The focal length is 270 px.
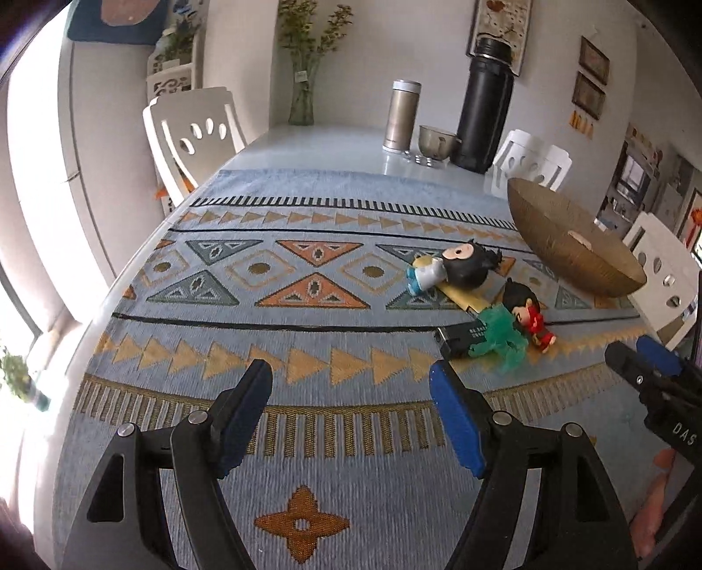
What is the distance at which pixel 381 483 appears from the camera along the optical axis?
11.2 centimetres

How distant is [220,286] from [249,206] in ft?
0.473

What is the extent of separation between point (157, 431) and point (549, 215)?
0.544m

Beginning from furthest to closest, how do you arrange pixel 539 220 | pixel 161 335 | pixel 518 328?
pixel 539 220
pixel 518 328
pixel 161 335

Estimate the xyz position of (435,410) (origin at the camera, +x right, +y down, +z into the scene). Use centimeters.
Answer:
(5.2, 7.1, 14.5)

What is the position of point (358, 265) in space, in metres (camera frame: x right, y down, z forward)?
(0.009, -0.025, 0.240)

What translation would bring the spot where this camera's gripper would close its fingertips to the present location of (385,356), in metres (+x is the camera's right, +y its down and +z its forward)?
(0.025, 0.007, 0.042)

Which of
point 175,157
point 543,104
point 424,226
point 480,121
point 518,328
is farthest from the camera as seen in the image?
point 543,104

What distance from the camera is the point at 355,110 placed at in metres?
0.834

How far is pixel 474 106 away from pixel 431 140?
153mm

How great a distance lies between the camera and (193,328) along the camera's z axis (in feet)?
0.549

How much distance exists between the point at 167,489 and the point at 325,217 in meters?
0.289

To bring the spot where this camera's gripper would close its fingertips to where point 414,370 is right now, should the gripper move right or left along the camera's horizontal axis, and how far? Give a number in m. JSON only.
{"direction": "right", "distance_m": 0.043}

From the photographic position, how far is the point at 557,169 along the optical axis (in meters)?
0.589

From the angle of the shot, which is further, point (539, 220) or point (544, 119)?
point (544, 119)

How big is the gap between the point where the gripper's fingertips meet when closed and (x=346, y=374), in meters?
0.032

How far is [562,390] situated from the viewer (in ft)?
0.510

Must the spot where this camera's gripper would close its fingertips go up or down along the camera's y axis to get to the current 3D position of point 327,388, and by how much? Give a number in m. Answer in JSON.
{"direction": "down", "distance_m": 0.021}

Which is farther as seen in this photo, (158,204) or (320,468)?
(158,204)

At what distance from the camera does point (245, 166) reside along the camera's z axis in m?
0.418

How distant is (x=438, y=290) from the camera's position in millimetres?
226

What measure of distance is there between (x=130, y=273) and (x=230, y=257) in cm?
10.6

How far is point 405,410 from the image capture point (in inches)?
5.70

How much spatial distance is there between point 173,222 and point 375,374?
0.911ft

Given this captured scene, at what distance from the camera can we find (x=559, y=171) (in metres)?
0.584

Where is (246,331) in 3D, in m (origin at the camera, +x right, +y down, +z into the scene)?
(-0.069, 0.026, 0.173)
